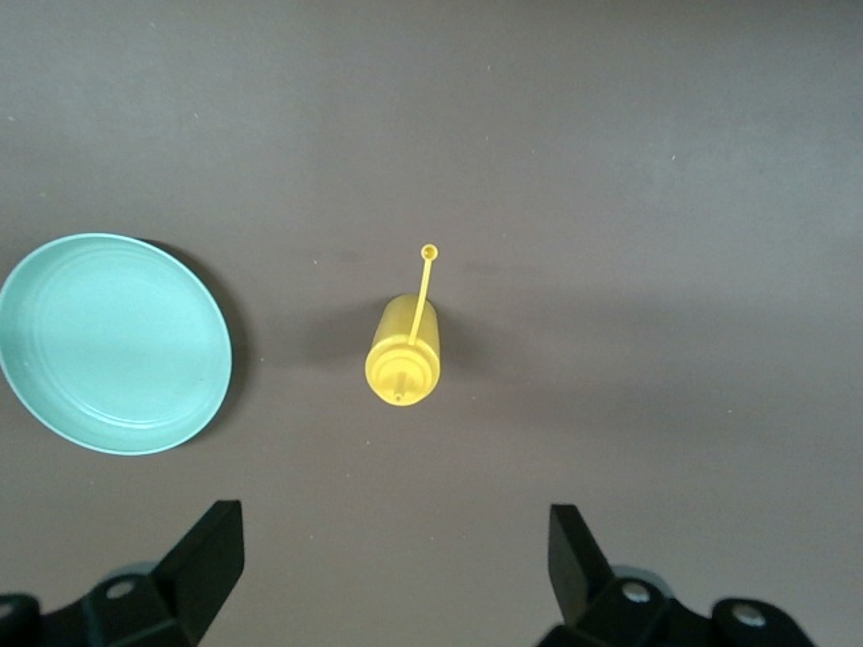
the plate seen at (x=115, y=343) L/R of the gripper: Left
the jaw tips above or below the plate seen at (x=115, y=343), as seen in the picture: Below
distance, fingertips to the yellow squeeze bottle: 16.1cm
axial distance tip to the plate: 30.5cm
